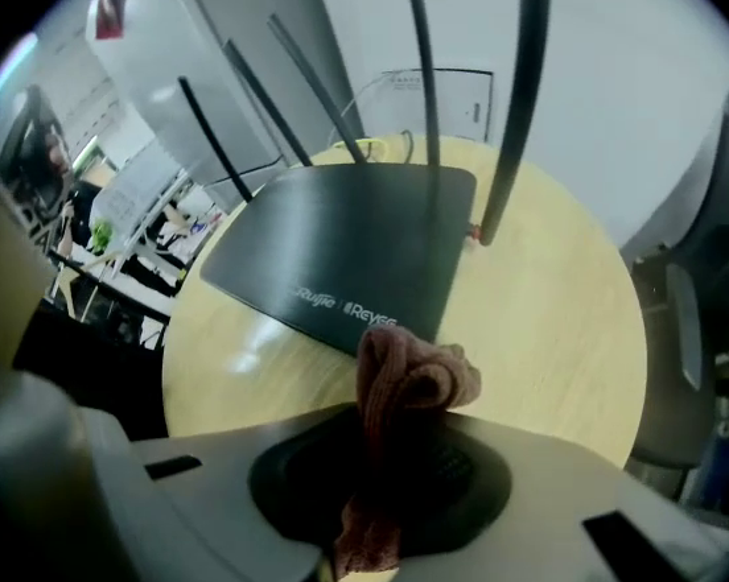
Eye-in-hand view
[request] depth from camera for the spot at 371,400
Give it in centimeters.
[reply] 8.3
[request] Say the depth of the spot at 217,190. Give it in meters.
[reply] 0.654
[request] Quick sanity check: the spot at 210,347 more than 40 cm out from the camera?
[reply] No.
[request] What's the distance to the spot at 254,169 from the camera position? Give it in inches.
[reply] 20.1
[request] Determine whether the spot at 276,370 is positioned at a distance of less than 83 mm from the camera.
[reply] No.
